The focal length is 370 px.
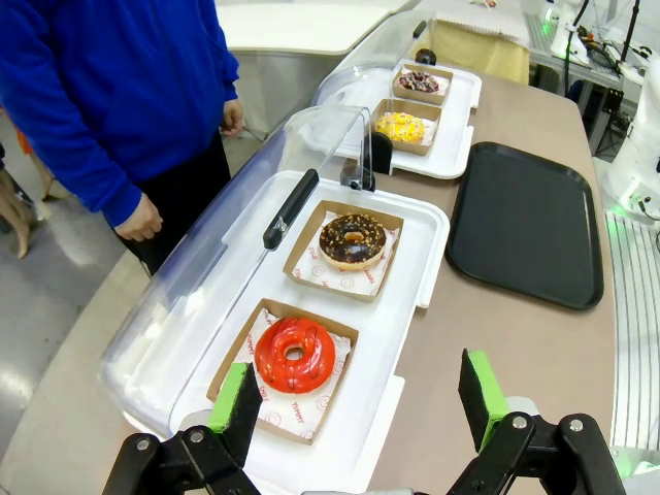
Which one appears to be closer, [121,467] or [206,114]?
[121,467]

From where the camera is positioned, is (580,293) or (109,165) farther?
(109,165)

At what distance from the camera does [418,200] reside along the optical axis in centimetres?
56.9

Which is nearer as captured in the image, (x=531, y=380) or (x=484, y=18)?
(x=531, y=380)

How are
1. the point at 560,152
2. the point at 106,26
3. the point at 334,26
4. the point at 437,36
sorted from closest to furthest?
the point at 106,26 < the point at 560,152 < the point at 334,26 < the point at 437,36

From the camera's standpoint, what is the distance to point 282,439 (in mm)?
375

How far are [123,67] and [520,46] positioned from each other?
135.9 centimetres

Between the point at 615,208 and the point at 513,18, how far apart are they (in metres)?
1.137

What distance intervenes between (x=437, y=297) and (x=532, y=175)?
355 mm

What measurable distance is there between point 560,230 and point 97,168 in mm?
793

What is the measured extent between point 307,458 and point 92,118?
2.027ft

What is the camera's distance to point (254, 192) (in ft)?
1.233

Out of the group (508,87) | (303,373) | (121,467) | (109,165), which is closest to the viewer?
(121,467)

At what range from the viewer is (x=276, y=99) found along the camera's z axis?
6.352 feet

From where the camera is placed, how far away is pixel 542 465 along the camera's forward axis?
0.280 ft

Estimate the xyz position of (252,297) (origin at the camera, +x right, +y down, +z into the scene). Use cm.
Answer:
(-10.5, 6.0, 49.7)

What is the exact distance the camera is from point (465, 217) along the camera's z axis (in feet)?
1.887

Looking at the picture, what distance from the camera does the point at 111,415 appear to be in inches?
46.92

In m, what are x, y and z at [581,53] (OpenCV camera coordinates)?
(1.166, -0.929, 1.276)

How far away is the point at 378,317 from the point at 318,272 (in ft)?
0.343

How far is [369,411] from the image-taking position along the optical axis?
0.392 meters

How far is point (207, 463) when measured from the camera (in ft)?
0.268

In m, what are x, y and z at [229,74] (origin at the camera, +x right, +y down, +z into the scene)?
(-0.227, -0.403, 0.760)
